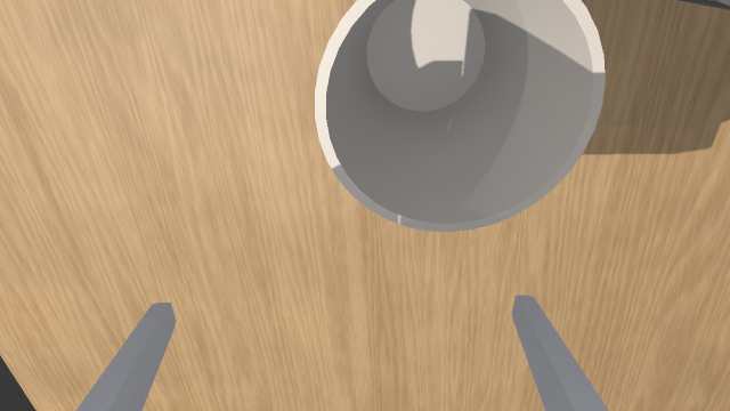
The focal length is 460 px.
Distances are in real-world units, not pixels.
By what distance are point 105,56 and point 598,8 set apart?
0.652 feet

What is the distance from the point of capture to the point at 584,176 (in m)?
0.219

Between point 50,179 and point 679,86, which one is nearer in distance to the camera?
point 679,86

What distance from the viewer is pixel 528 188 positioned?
13.9 cm

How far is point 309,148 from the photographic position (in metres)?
0.211

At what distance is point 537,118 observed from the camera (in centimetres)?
14.8

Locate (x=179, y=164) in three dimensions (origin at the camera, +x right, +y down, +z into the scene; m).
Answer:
(-0.086, -0.019, 0.215)

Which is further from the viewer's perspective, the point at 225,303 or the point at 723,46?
the point at 225,303

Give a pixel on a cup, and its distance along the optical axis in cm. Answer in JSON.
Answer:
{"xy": [457, 105], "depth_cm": 19.3}

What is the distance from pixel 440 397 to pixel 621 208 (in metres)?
0.159

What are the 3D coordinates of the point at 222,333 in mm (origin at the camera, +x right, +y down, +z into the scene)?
(-82, 74, 268)

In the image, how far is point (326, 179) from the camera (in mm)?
219

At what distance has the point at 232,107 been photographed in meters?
0.201

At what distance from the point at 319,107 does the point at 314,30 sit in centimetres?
7.7

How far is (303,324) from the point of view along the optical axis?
0.867 ft

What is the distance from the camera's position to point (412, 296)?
0.254 metres

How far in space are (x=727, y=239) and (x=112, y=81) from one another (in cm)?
30.2

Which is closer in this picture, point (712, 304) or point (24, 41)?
point (24, 41)
